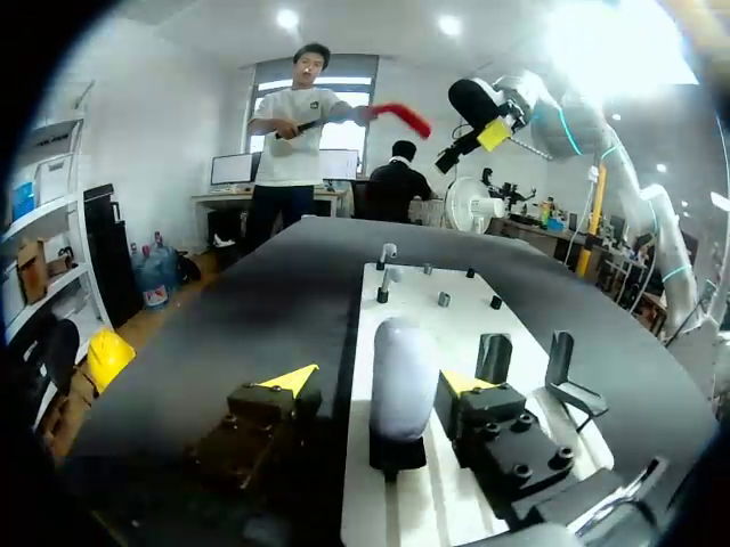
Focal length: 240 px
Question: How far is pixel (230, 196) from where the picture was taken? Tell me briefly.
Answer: Approximately 1.90 m.

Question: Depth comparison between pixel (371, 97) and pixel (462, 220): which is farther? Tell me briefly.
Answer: It's pixel (371, 97).

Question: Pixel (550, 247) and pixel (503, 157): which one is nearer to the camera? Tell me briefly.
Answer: Pixel (550, 247) is closer to the camera.

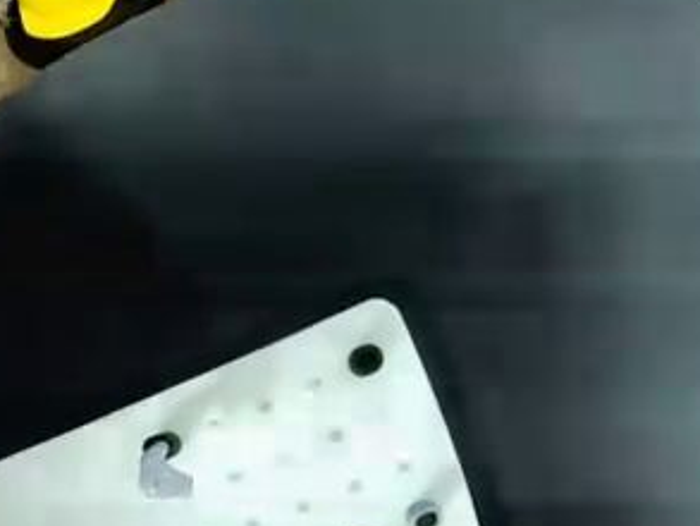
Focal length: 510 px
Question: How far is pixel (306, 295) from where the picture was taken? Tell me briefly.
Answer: Approximately 0.20 m.

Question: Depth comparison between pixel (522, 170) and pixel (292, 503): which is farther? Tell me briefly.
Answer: It's pixel (522, 170).

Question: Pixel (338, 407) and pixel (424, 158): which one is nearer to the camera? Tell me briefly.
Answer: Pixel (338, 407) is closer to the camera.

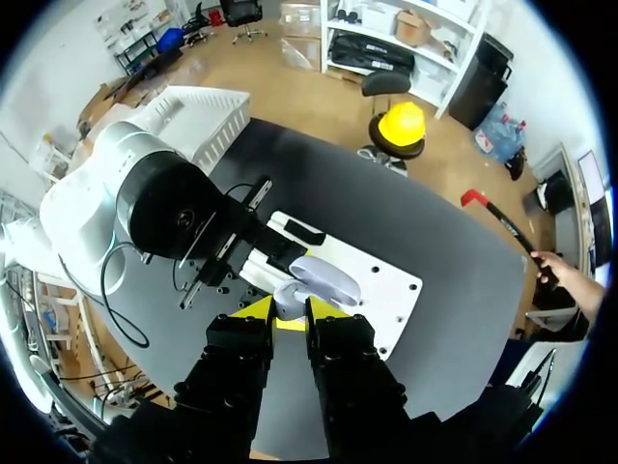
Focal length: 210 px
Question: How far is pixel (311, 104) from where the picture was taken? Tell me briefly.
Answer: Approximately 1.43 m.

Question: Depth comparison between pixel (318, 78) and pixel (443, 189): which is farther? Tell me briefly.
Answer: It's pixel (318, 78).

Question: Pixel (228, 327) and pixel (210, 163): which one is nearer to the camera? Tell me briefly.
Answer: Pixel (228, 327) is closer to the camera.

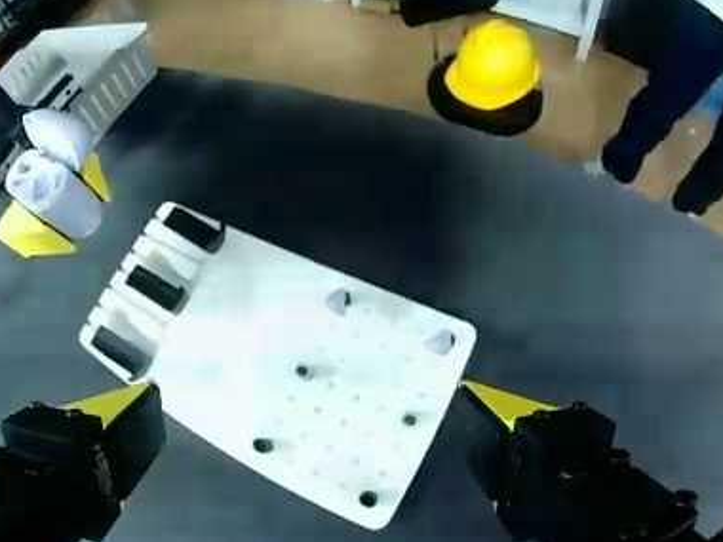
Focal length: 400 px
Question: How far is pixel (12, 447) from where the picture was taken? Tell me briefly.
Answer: Approximately 0.05 m.

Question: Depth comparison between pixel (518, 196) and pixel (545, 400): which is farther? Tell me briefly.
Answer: It's pixel (518, 196).

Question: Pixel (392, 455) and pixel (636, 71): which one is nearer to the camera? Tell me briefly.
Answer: Pixel (392, 455) is closer to the camera.

